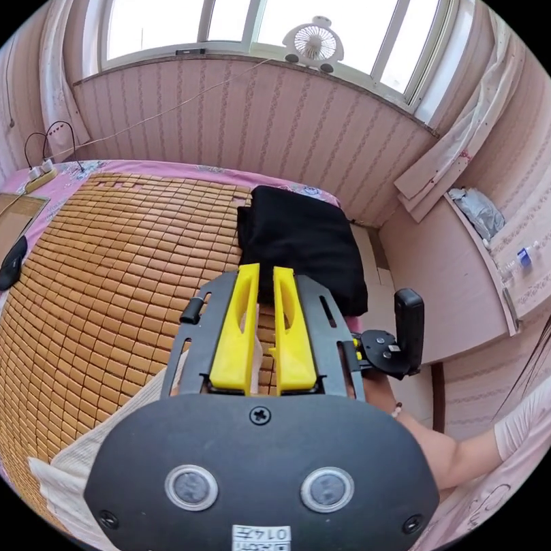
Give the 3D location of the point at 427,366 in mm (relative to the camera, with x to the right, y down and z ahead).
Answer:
(1086, 662, 1037)

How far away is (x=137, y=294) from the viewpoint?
12.15 inches

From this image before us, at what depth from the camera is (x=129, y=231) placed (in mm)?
371

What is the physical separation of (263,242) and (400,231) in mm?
1427

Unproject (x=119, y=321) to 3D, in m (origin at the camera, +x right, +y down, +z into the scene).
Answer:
(-0.283, 0.088, 0.276)

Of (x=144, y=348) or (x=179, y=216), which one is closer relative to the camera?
(x=144, y=348)

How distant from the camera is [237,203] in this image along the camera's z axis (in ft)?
1.61

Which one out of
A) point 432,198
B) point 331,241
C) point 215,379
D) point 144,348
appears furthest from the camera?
point 432,198

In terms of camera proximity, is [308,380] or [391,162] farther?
[391,162]

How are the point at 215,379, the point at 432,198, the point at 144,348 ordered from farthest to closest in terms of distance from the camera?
1. the point at 432,198
2. the point at 144,348
3. the point at 215,379

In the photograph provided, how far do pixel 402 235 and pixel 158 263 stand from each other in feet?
5.17

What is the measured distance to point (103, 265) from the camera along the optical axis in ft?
1.03

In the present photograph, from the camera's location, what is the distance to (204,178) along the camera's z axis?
1.716ft

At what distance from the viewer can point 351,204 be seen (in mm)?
1377

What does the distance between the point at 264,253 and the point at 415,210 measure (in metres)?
1.33

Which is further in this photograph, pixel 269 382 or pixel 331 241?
pixel 331 241

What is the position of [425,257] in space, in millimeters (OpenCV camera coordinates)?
(1011, -110, 1064)

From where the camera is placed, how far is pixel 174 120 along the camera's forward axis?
0.81 m

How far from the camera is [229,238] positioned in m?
0.43

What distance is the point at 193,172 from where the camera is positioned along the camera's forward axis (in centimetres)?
52.9

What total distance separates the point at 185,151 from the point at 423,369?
7.204 ft

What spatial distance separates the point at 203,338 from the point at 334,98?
1.18m

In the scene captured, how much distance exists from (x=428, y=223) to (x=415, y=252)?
228mm
